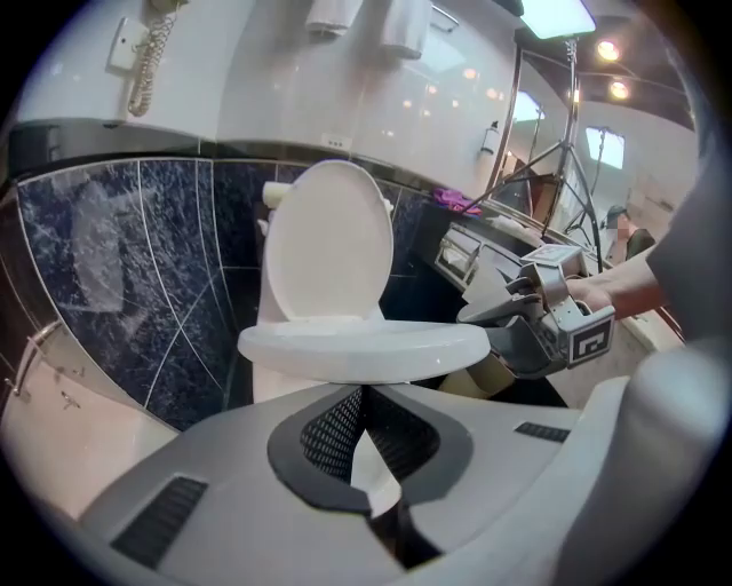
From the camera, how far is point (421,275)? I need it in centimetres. ~91.4 cm
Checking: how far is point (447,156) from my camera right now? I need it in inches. ~22.7 in
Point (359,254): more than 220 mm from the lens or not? Yes
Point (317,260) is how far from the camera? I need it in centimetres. ~46.1 cm
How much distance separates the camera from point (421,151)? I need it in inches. ~21.7 in
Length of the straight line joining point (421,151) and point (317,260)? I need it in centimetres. ~58.9 cm
